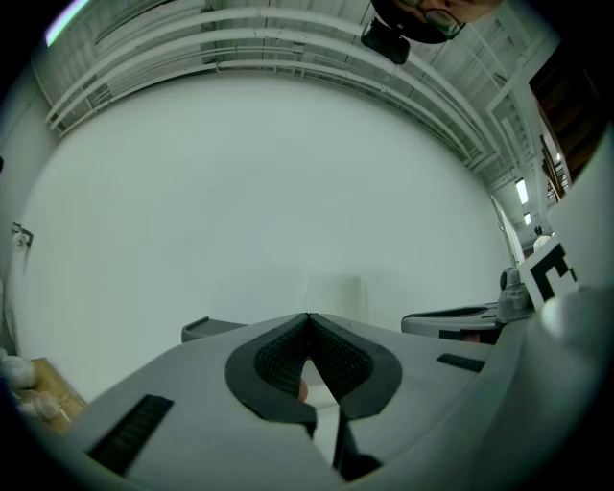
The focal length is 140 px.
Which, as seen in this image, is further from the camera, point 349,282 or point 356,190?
point 356,190

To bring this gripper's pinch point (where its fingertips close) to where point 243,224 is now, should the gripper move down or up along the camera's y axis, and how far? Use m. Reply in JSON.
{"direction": "up", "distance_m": 0.094}

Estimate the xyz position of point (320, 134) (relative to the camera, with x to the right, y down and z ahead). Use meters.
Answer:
(0.052, -0.400, 0.451)

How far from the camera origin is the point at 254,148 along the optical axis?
1.196 ft

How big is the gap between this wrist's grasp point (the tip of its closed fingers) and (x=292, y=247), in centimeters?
19.0

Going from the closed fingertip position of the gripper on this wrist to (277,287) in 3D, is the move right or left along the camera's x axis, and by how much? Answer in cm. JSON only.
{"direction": "left", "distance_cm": 6.2}

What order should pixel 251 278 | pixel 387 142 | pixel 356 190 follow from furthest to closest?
pixel 387 142, pixel 356 190, pixel 251 278

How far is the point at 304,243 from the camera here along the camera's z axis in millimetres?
299

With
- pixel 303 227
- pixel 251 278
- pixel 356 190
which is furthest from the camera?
pixel 356 190

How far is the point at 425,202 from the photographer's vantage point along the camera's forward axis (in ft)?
1.516

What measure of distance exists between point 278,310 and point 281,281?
0.053m

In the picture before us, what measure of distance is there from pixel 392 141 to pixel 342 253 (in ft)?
2.359

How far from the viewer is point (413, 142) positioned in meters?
0.673

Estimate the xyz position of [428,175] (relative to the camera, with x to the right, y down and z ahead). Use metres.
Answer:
(0.609, -0.345, 0.559)

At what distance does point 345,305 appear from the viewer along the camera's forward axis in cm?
27.1

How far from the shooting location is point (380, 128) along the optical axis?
0.622 m

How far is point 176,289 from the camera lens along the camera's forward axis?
0.715 feet

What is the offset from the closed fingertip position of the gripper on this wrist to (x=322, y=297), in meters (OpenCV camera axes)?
(0.023, 0.049, 0.159)

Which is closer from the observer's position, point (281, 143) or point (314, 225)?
point (314, 225)

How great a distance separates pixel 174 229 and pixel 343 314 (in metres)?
0.401

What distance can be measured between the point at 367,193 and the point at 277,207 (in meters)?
0.260

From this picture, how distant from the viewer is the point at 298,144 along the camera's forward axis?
0.403 metres

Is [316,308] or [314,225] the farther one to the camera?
[314,225]

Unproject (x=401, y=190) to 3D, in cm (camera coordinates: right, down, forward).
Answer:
(33.2, -19.0, 43.7)

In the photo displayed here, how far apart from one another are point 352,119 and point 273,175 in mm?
604

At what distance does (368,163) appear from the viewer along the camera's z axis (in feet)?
1.455

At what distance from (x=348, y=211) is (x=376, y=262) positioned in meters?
0.141
